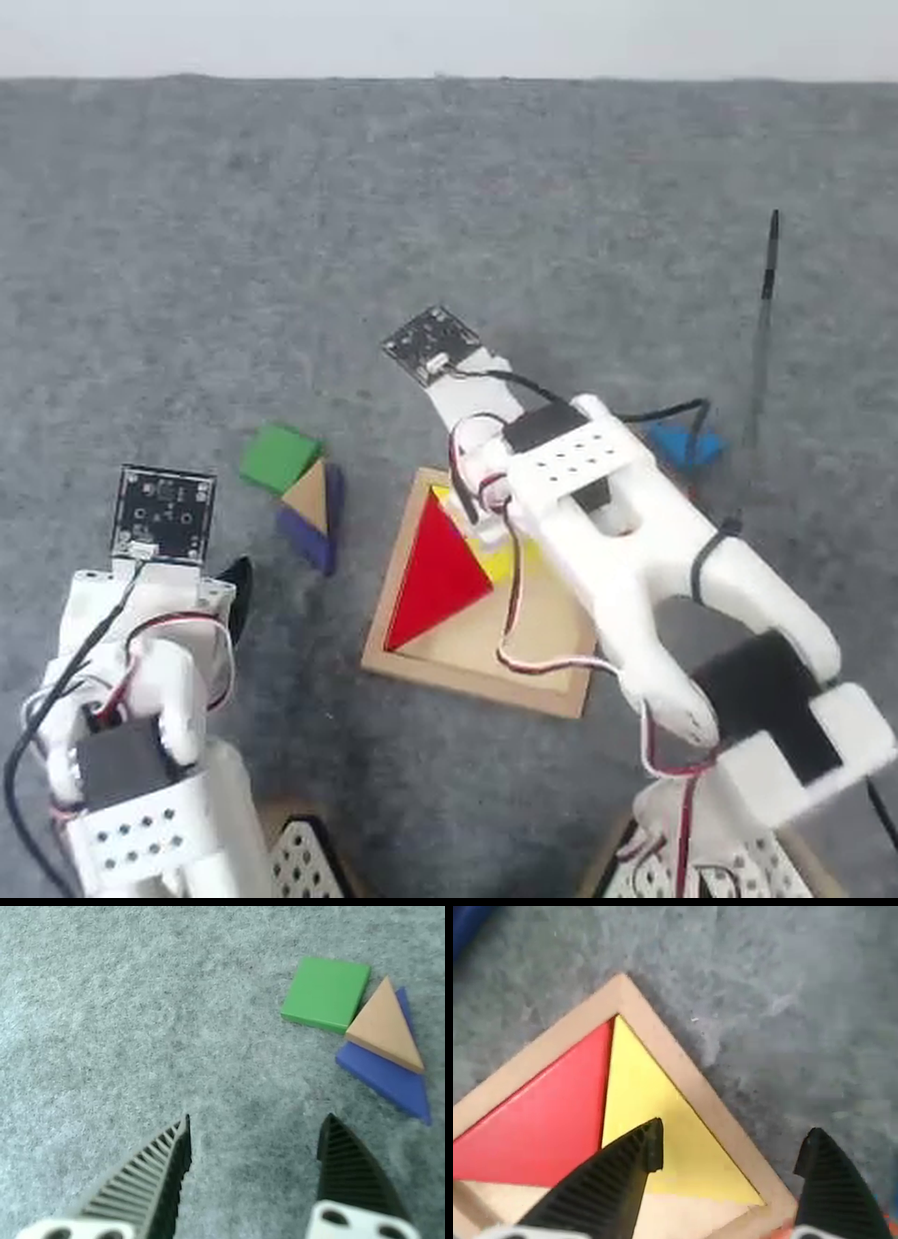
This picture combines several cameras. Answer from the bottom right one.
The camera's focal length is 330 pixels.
[request] How far into the scene is the corner triangle @ column 641, row 1084, counting from the camera, in mm?
[reply] About 127 millimeters
[request] Could you estimate how far the point at column 710, row 1014 is from the camera, in mm?
[reply] About 126 millimeters
[request] I'd like the distance from the camera to the tray @ column 684, row 1071. I need it in mm.
[reply] About 124 millimeters
[request] For this image, determine the depth of the point at column 693, row 970. I need it in mm.
[reply] About 123 millimeters
[request] Please determine whether the point at column 701, row 919 is closer to the camera than the point at column 748, row 1229. Return a boolean.
[reply] True
[request] how about the point at column 532, row 1122, is it farther than 240 millimeters from the camera
Return a boolean.
[reply] False
